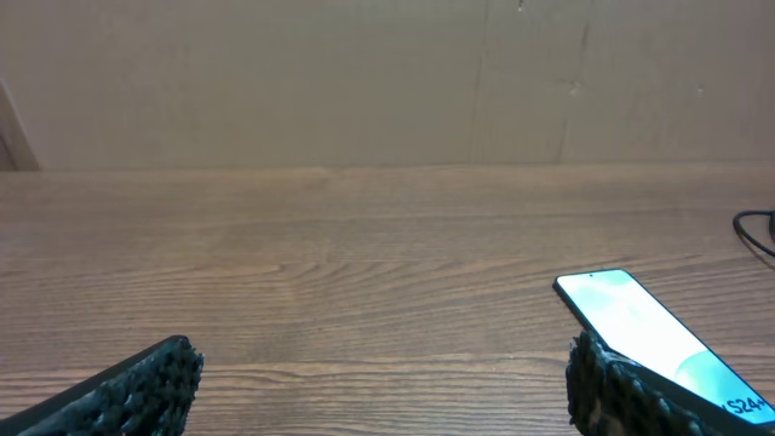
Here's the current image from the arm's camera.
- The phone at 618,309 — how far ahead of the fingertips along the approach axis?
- about 195 millimeters
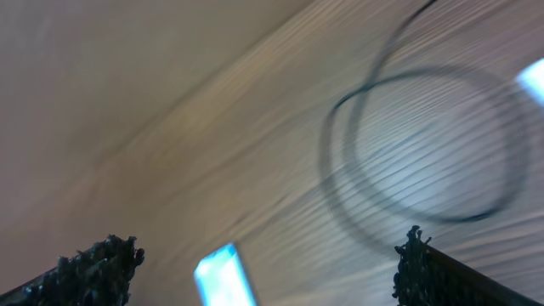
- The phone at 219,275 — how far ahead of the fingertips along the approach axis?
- about 211 millimeters
